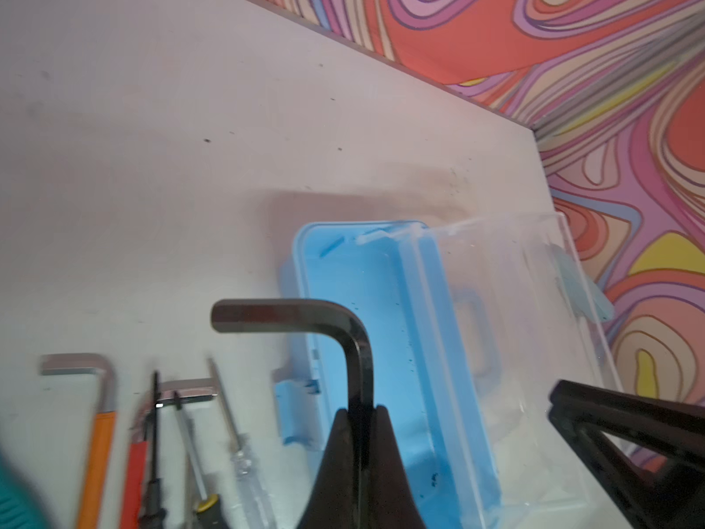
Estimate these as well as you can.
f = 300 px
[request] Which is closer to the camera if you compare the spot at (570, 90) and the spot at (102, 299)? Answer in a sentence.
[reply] Weighing the spot at (570, 90) against the spot at (102, 299) for camera distance, the nearer is the spot at (102, 299).
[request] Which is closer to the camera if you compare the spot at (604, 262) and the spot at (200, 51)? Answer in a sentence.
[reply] Weighing the spot at (604, 262) against the spot at (200, 51) for camera distance, the nearer is the spot at (200, 51).
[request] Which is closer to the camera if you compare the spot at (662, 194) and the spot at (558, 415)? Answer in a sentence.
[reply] Weighing the spot at (662, 194) against the spot at (558, 415) for camera distance, the nearer is the spot at (558, 415).
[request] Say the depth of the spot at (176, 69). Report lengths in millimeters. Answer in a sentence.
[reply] The camera sees the spot at (176, 69) at a depth of 288 mm.
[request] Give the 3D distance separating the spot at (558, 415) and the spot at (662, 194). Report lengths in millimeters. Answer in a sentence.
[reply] The direct distance between the spot at (558, 415) and the spot at (662, 194) works out to 609 mm.
